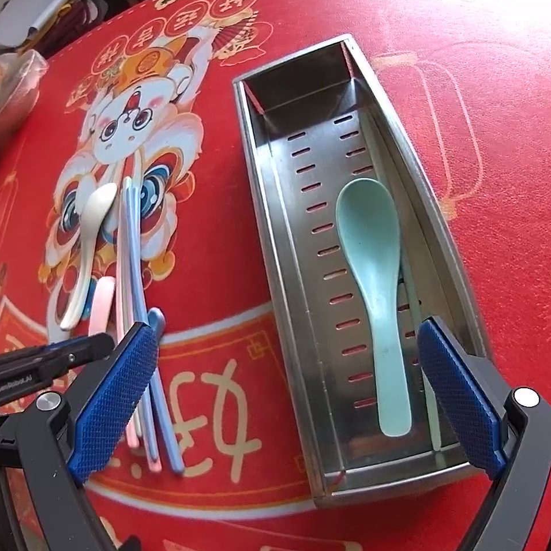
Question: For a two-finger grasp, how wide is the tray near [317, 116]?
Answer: Approx. 9.6 centimetres.

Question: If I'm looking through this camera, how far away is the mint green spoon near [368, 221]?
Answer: Approx. 20.4 centimetres.

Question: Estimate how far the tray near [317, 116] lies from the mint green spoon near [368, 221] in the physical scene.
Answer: Approx. 10.5 centimetres.

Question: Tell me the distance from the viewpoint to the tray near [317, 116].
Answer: Approx. 26.4 centimetres.

